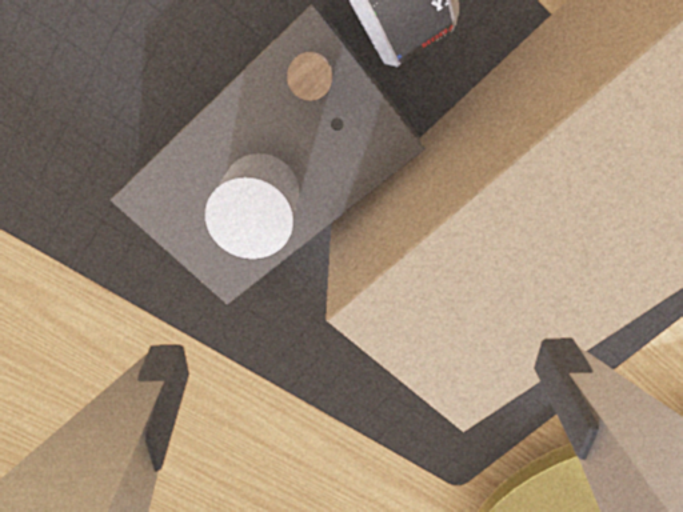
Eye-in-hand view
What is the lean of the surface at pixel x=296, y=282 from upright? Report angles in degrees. 90
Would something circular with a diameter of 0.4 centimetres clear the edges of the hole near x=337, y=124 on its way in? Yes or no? Yes.
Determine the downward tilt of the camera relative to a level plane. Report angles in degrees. 63
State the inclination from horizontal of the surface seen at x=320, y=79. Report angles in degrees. 0
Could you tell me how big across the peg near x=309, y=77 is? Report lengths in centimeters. 2.0
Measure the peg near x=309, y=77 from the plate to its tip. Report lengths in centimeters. 0.8
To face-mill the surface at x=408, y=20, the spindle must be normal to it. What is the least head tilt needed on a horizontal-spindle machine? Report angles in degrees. 52
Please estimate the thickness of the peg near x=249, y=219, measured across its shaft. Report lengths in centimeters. 3.8
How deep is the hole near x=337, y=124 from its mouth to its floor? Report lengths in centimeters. 0.4
